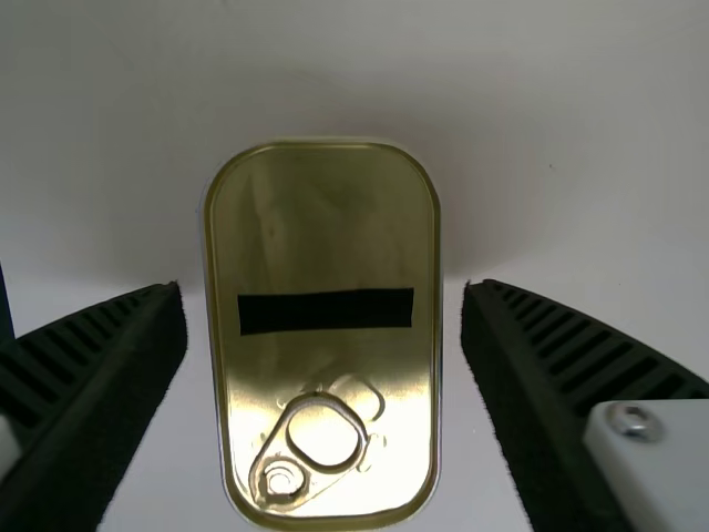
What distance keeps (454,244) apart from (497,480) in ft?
0.316

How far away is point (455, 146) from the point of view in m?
0.149

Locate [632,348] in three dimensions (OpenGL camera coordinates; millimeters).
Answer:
(52, -16, -81)

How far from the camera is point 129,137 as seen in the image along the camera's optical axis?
0.141 meters

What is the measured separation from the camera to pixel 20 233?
0.470 ft

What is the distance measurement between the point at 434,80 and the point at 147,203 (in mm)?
104

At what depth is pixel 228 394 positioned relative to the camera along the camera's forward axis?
0.111m

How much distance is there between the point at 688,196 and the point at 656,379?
0.390 feet

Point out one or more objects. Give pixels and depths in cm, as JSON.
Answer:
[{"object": "tin", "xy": [321, 222], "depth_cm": 10.4}]

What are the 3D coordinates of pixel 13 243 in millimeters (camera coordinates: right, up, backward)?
(-114, 7, -144)

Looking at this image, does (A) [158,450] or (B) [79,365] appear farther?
(A) [158,450]

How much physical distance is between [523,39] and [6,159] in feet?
0.573

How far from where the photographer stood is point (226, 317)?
0.352 feet

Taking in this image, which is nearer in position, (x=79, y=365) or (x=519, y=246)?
(x=79, y=365)

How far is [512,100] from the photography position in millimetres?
148

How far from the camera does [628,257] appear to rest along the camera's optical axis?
0.525ft

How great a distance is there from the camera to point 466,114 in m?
0.148

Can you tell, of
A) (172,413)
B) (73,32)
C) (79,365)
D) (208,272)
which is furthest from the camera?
(172,413)
